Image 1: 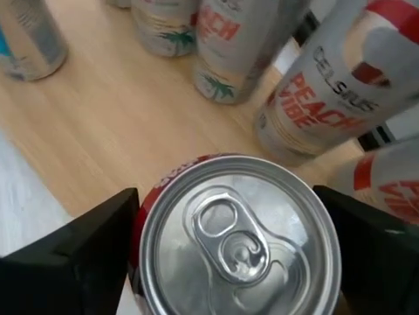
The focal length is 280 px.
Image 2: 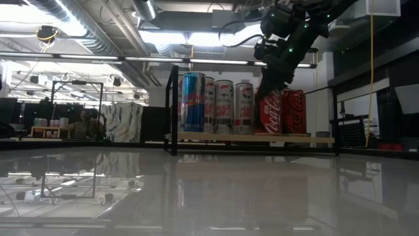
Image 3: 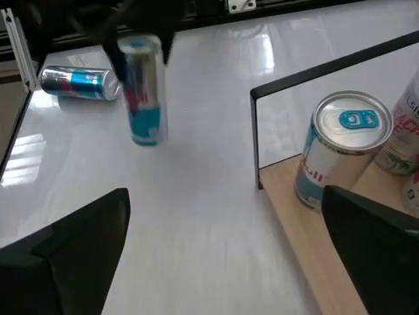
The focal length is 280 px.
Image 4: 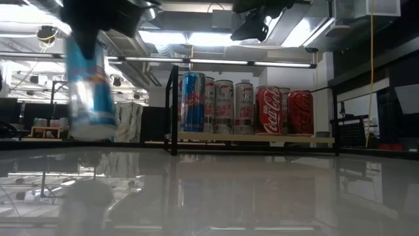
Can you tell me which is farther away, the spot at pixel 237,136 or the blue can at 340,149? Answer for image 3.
The spot at pixel 237,136 is the farther one.

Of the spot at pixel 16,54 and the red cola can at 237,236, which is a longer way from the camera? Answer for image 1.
The spot at pixel 16,54 lies farther out.

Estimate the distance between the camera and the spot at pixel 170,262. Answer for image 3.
Roughly 346 mm.

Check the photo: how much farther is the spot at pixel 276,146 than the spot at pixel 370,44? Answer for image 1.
Something like 95 mm.

